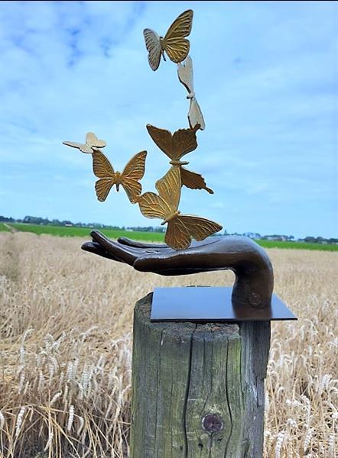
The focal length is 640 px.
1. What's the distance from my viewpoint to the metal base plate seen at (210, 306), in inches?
The metal base plate seen at (210, 306) sits about 28.4 inches away.
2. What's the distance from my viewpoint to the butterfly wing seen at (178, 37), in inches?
The butterfly wing seen at (178, 37) sits about 26.9 inches away.
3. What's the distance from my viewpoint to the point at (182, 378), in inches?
The point at (182, 378) sits about 26.1 inches away.
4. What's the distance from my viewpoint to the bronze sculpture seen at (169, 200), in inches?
The bronze sculpture seen at (169, 200) sits about 27.0 inches away.
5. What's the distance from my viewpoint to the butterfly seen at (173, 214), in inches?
The butterfly seen at (173, 214) sits about 26.9 inches away.
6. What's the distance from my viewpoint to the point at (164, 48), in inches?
The point at (164, 48) sits about 27.2 inches away.
